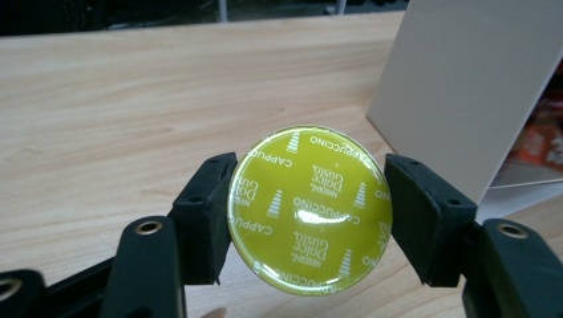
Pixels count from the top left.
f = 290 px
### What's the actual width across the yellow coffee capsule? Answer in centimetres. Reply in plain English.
The real width of the yellow coffee capsule is roughly 4.9 cm.

